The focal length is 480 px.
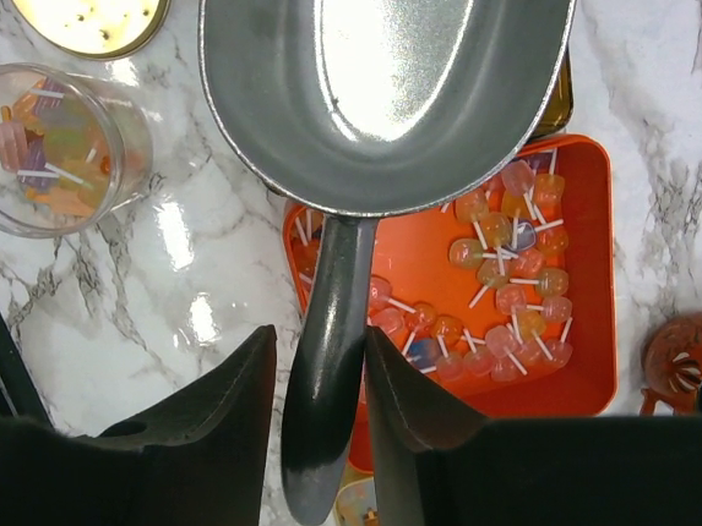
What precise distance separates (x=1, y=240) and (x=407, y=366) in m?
0.30

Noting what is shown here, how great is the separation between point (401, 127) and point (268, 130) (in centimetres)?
3.7

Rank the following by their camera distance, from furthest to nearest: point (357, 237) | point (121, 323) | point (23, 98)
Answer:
1. point (121, 323)
2. point (23, 98)
3. point (357, 237)

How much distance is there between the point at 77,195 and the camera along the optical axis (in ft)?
0.86

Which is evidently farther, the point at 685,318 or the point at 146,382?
the point at 685,318

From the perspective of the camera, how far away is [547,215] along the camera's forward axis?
1.066 feet

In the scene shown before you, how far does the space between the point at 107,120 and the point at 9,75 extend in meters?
0.05

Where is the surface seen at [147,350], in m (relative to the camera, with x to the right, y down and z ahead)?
(-0.140, 0.060, 0.325)

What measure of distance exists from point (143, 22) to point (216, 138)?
7.1cm

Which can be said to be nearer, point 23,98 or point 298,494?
point 298,494

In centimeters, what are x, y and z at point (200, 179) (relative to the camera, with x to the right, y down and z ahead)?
(-9.4, -5.2, 29.7)

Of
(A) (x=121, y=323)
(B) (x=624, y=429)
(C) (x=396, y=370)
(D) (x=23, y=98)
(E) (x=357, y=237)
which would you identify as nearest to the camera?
(B) (x=624, y=429)

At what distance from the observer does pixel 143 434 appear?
0.228 feet

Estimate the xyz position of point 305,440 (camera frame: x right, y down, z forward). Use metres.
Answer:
(-0.012, 0.047, 0.126)

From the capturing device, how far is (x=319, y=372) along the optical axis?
0.12 meters

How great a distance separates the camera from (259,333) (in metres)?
0.14

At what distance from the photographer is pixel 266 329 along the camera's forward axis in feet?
0.48

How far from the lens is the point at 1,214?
24.4 centimetres

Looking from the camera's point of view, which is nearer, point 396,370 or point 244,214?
point 396,370

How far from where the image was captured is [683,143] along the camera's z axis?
330 millimetres

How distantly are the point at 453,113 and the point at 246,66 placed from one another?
0.186ft

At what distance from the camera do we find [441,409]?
83mm

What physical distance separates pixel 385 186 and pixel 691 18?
30.2cm
